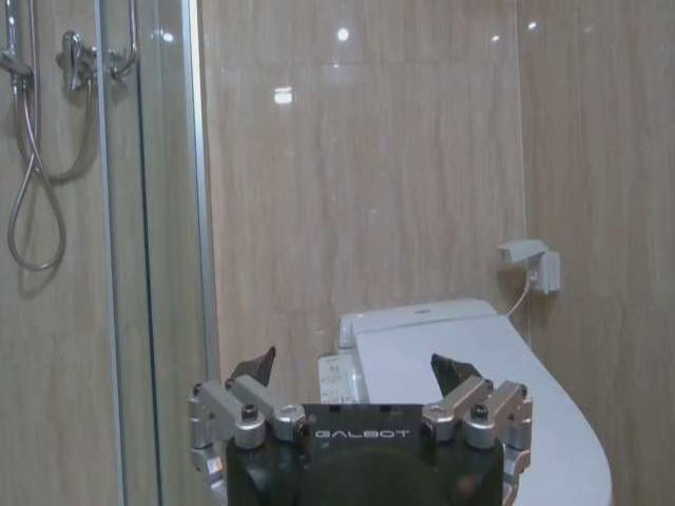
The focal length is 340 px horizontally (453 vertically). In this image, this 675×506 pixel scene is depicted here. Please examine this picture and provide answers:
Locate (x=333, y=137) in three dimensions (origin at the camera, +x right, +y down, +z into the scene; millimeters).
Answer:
(-17, -293, 1121)

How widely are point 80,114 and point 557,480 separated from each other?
1.35 m

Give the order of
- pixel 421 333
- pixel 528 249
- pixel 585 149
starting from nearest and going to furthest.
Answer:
pixel 421 333
pixel 585 149
pixel 528 249

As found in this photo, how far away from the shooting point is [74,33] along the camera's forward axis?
3.137ft

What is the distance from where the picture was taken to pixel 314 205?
3.685ft

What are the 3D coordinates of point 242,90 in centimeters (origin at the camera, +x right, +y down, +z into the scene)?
(-30.5, -39.5, 107.9)

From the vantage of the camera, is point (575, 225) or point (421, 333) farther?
point (575, 225)

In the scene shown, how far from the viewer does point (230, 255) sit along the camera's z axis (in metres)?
1.10

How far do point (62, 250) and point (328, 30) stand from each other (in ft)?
3.15

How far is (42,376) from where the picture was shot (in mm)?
1013

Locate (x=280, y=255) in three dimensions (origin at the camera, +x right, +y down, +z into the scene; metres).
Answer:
(-0.190, -0.004, 1.110)

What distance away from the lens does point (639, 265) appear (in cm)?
80.0

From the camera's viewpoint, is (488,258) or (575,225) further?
(488,258)

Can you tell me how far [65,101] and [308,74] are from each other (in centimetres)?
73.2

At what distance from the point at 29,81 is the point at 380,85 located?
1044 mm

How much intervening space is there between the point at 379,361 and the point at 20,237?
108.6 cm

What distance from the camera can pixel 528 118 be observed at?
1159 millimetres

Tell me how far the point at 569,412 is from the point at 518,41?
99.7cm

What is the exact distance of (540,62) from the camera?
1091 mm

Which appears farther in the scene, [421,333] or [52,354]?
[52,354]

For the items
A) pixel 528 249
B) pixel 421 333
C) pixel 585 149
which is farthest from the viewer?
pixel 528 249

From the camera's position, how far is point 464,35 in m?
1.16

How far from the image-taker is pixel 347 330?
3.002ft
